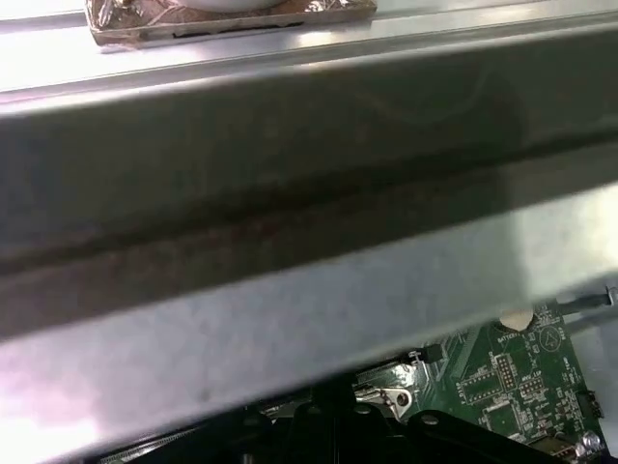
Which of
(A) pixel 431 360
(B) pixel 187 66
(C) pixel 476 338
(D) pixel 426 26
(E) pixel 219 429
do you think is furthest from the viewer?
(D) pixel 426 26

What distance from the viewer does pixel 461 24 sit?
23.7 centimetres

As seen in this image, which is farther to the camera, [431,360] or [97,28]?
[97,28]

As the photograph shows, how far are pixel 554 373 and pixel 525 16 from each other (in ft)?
0.712

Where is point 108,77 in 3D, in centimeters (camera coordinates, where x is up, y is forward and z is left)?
(8.3, 19.9, 10.5)

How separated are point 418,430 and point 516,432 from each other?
0.369 feet

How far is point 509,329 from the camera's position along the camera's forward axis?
7.30 inches

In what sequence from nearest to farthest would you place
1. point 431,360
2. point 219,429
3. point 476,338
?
point 219,429 < point 431,360 < point 476,338

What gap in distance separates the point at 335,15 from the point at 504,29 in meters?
0.112

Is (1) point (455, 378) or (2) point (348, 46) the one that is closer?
(1) point (455, 378)

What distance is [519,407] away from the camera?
18.4 cm

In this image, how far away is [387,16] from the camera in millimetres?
231

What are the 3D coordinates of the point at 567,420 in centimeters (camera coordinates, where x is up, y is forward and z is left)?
(-9.1, 18.7, -12.8)

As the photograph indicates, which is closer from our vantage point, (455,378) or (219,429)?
(219,429)

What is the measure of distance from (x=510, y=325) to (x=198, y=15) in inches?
8.94

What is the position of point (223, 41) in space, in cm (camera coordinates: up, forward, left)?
(11.0, 21.3, 4.8)

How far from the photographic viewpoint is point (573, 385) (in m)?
0.191

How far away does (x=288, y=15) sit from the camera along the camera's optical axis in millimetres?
213

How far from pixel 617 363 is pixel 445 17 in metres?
0.228

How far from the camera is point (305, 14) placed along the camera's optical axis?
215mm

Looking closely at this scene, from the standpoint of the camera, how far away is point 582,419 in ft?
0.620

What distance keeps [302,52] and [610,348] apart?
244mm

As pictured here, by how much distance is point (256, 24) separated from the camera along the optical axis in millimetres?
214
